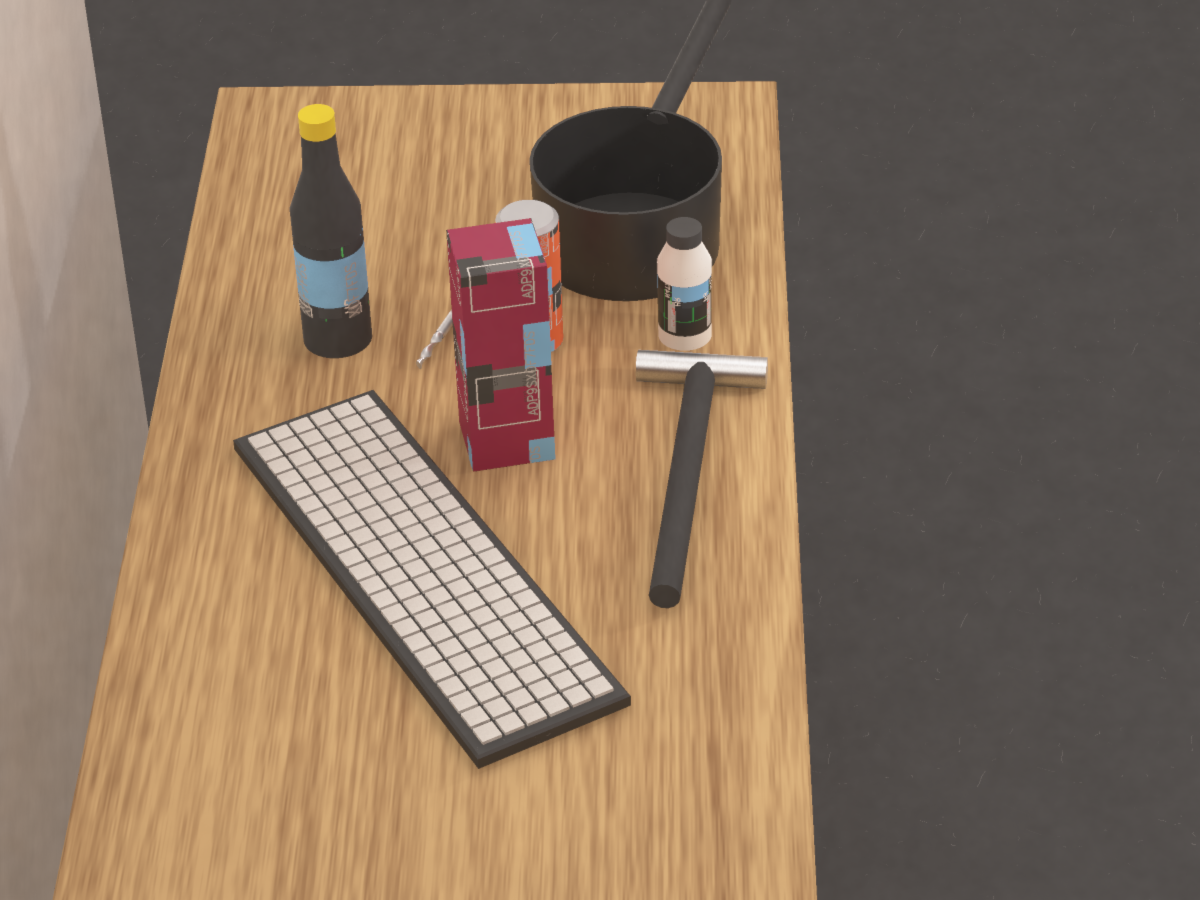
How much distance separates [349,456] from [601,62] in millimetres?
1989

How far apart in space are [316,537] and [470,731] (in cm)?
25.8

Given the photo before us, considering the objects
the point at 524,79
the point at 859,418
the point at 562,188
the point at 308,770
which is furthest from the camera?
the point at 524,79

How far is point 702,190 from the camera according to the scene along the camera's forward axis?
2.692 m

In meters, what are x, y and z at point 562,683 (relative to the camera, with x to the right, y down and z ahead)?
(-0.028, 0.176, 2.331)

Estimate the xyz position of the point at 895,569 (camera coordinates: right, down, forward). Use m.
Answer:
(0.342, 0.138, 3.585)

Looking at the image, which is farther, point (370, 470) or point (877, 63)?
point (877, 63)

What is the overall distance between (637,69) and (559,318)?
1.822 metres

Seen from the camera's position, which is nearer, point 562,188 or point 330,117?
point 330,117

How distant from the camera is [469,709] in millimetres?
2316

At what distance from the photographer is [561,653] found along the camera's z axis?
7.732 feet

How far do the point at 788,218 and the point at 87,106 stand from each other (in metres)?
1.372

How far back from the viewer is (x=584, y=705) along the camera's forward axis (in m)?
2.317

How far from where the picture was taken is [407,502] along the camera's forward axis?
2.498 metres

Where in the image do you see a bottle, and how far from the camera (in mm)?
[328,244], 2599 mm

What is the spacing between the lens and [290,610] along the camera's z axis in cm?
242.7

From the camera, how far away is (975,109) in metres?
4.324

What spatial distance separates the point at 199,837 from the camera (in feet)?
7.351
